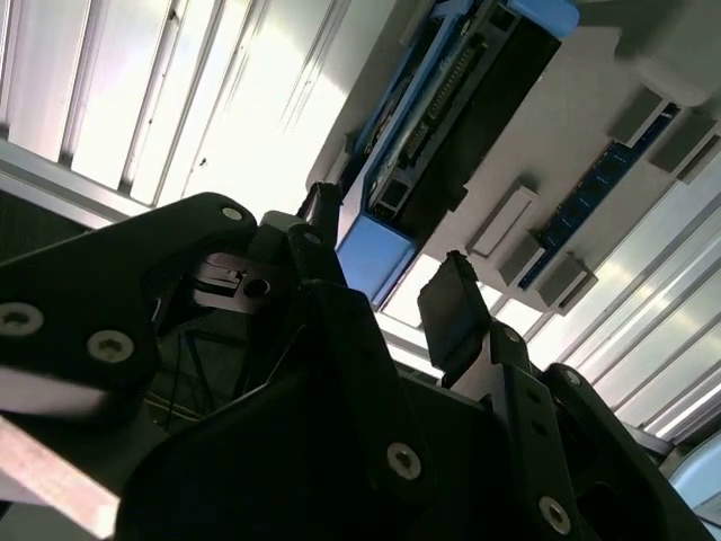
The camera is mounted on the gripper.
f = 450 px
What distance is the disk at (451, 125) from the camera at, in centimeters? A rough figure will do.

Around 13 cm

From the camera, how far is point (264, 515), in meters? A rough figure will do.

Around 0.06 m

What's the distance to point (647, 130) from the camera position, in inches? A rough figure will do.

Around 10 in

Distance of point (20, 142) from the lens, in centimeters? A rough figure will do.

Around 29 cm

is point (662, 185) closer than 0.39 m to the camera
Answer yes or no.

Yes

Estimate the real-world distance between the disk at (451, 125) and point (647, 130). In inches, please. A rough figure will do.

Around 7 in

